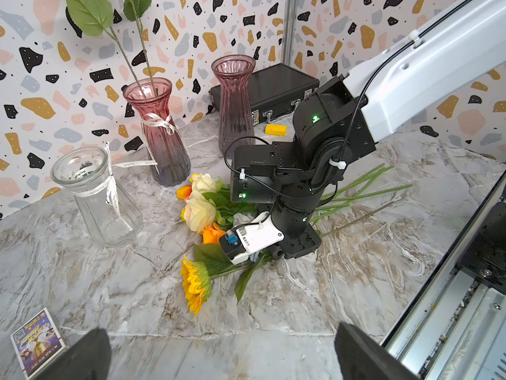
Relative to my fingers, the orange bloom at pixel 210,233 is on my left.
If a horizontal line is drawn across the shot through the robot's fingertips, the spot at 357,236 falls above it.
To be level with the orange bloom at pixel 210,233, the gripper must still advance 12.2 inches.
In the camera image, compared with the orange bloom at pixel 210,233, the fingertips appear lower.
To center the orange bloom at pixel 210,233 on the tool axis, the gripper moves 0.9 inches left and 6.2 inches down.
